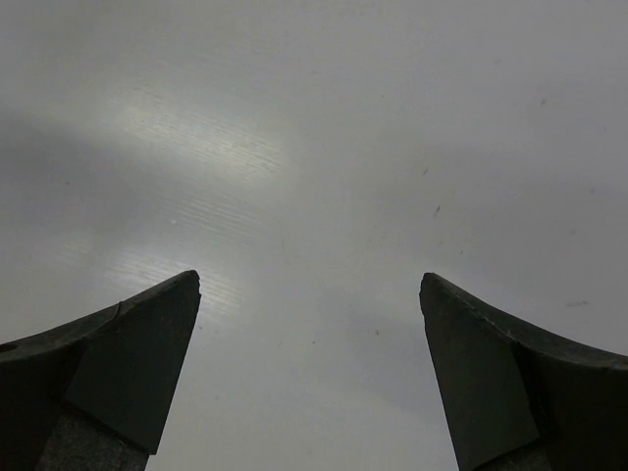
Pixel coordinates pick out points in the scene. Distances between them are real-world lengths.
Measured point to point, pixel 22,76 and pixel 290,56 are 26 cm apart.
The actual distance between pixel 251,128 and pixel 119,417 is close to 29 cm.
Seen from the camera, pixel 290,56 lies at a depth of 35 cm.
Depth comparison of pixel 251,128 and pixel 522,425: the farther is pixel 251,128.
